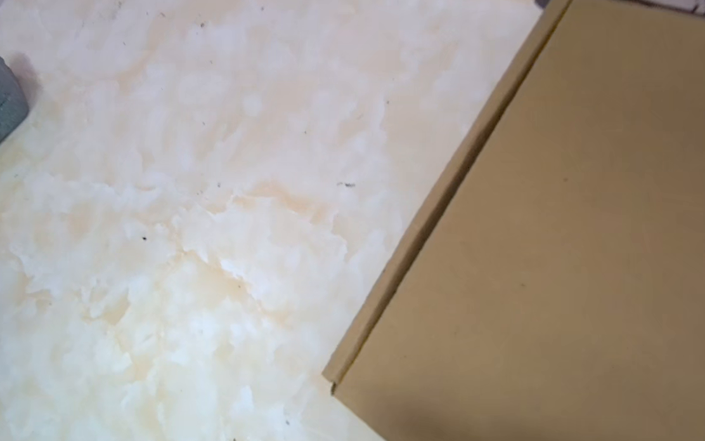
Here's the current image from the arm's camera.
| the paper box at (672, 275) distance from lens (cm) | 11.4 |
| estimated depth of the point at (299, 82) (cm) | 25.3 |
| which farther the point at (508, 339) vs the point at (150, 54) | point at (150, 54) |
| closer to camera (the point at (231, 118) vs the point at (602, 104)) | point at (602, 104) |
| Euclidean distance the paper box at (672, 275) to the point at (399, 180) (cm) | 11.7 |
